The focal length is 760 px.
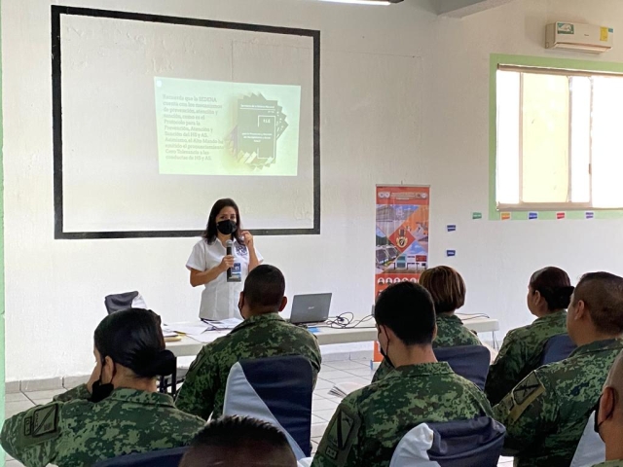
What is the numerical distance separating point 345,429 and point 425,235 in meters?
4.68

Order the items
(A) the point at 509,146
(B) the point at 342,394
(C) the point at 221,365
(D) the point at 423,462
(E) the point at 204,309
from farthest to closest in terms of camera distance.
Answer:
(A) the point at 509,146
(B) the point at 342,394
(E) the point at 204,309
(C) the point at 221,365
(D) the point at 423,462

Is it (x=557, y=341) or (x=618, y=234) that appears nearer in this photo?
(x=557, y=341)

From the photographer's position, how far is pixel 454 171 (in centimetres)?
740

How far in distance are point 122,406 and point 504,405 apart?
1124mm

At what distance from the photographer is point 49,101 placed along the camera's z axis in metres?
5.71

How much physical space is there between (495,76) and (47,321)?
4787 mm

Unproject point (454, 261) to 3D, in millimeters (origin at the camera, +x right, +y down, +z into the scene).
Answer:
(1394, 271, 7410)

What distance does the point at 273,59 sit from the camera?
6.55 meters

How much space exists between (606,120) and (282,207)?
388 centimetres

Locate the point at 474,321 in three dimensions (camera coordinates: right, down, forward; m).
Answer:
(1.01, 0.55, 4.70)

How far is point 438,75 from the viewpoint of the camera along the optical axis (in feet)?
23.9

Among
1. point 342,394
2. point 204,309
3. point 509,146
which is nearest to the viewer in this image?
point 204,309

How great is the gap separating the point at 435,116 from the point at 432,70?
1.43 feet

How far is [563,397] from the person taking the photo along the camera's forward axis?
7.15ft

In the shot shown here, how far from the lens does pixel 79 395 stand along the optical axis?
2.04 meters

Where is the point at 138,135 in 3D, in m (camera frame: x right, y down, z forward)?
(-1.38, -0.78, 6.04)

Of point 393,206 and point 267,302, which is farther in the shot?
point 393,206

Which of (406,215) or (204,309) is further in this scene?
(406,215)

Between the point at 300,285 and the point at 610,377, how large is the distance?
540cm

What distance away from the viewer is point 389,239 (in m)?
6.44

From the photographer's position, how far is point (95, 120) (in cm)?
589

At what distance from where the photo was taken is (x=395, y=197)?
645 cm
